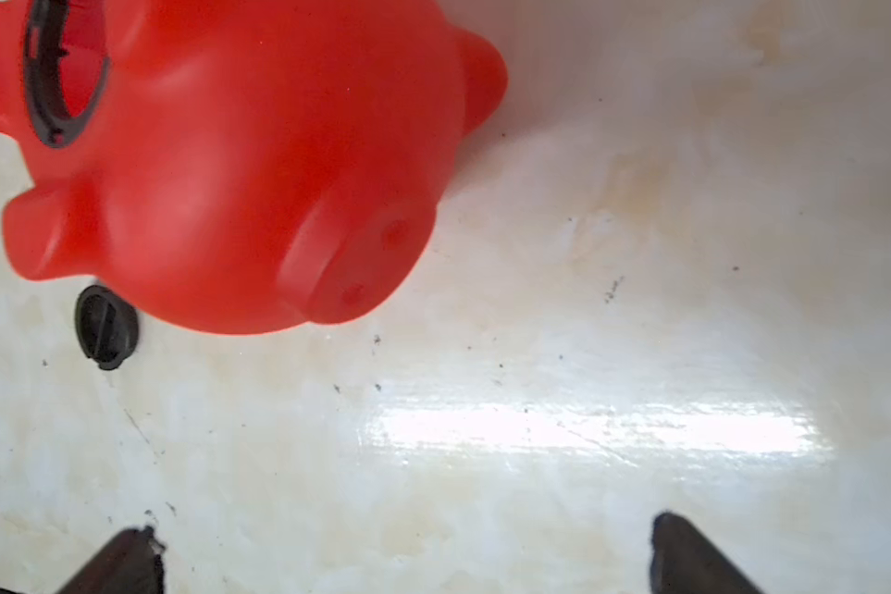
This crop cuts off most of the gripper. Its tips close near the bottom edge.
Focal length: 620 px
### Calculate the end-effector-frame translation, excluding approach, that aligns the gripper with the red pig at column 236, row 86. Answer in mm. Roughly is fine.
30 to the left, 56 up

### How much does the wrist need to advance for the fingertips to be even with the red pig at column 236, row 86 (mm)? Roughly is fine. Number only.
45

